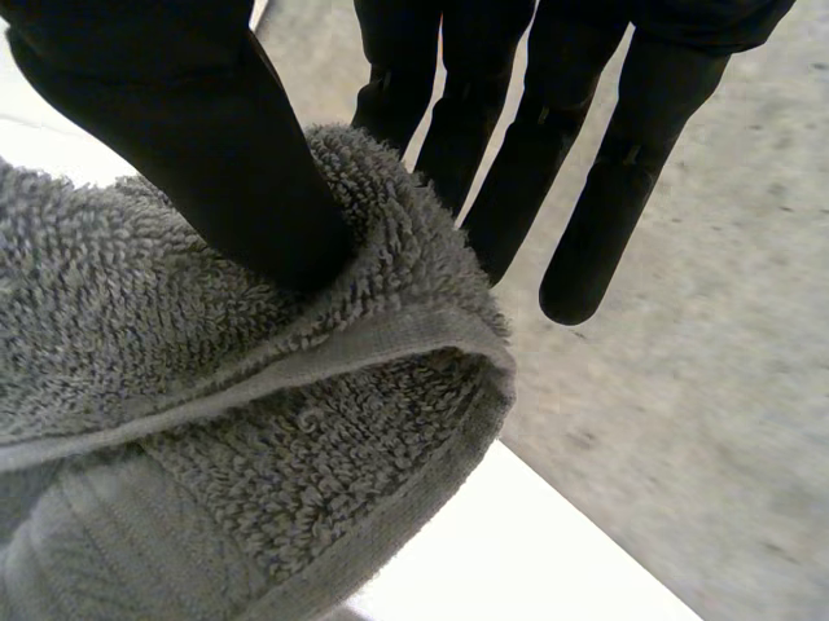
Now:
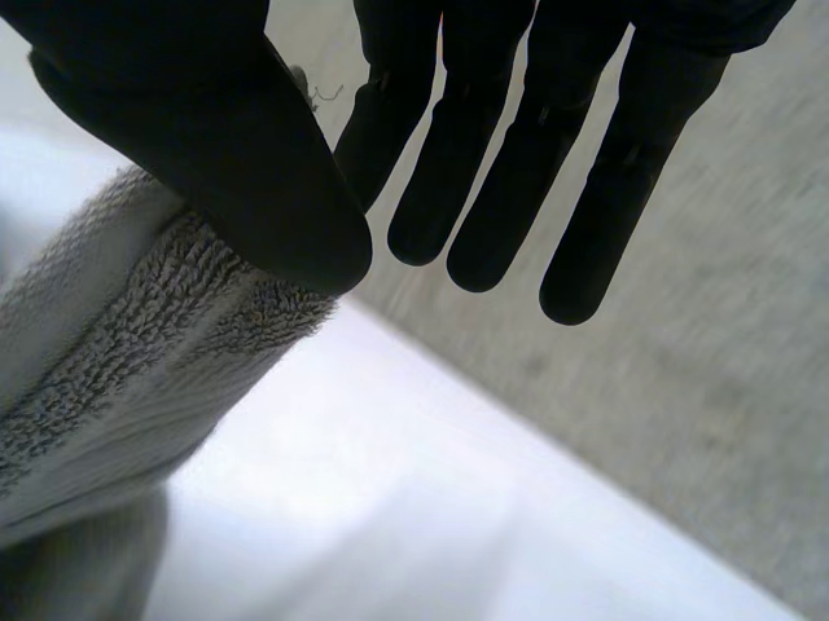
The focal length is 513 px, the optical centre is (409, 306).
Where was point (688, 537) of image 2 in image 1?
out of view
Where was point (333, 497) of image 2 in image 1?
[385, 591]
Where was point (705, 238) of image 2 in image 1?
[783, 332]
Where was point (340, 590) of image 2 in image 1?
out of view
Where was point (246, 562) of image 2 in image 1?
out of view
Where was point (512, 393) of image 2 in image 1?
[555, 466]
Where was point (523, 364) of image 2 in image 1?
[571, 437]
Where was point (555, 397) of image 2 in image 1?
[601, 477]
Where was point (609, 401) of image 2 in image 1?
[661, 489]
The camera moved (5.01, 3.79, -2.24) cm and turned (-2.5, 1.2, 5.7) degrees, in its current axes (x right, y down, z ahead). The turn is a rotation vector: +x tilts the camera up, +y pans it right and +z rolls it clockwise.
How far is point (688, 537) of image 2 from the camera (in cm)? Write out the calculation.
Same point in image 1: out of view, so can't triangulate
Depth by eye ~ 56.3 cm
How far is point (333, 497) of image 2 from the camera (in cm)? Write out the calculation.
Same point in image 1: (385, 591)
Lens distortion: small
Without the rotation = (385, 591) rotated by (2.5, -1.2, -5.7) degrees = (402, 564)
Shift in x = 402 - 333 = 69 px
Pixels from centre = 402 - 409 = -7 px
Depth = (focal length * move right - pixels from centre * move ahead) / shift = (513 * 5.01 - (-7) * (-2.24)) / 69 = (2570.13 - 15.68) / 69 = 2554.45 / 69 = 37.0 cm
